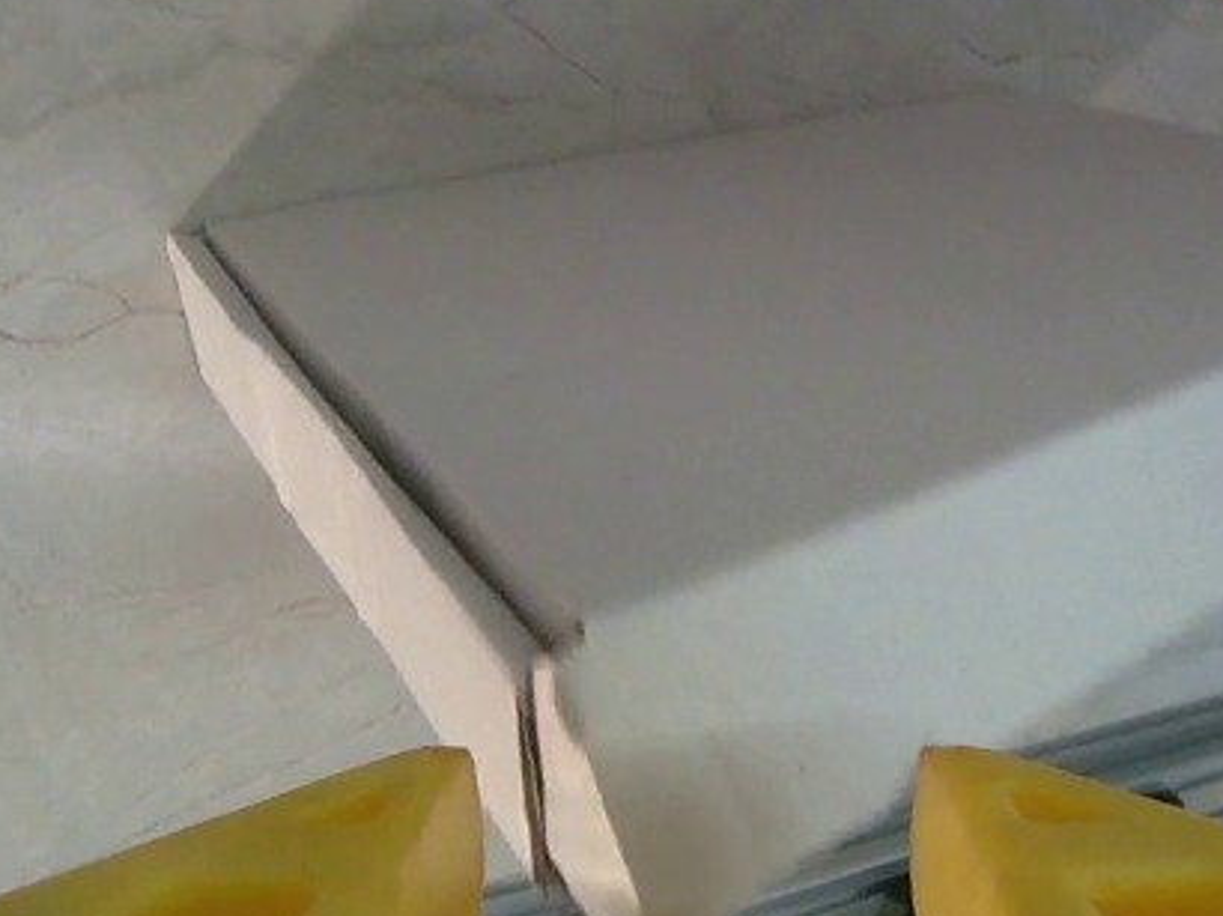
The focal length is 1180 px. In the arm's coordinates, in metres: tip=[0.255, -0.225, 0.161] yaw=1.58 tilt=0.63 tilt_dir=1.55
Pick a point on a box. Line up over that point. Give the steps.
Box: pixel (884, 365)
Going straight down, the gripper lands at: (669, 779)
Error right in the image ≈ 0.048 m
Error up in the image ≈ 0.013 m
Image right, in the arm's axes = (cos(yaw), sin(yaw)) = (cos(1.58), sin(1.58)) = (-0.009, 1.000)
Image up, in the arm's axes = (-sin(yaw), cos(yaw)) = (-1.000, -0.009)
Move = error right * image right + error up * image up = 0.048 * (-0.009, 1.000) + 0.013 * (-1.000, -0.009) = (-0.013, 0.048) m
Goal = tip + move = (0.255, -0.225) + (-0.013, 0.048) = (0.242, -0.177) m
Distance to move = sqrt((-0.013)^2 + 0.048^2) = 0.050 m
Lined up already (within 0.02 m)? 0.050 >= 0.02, so no
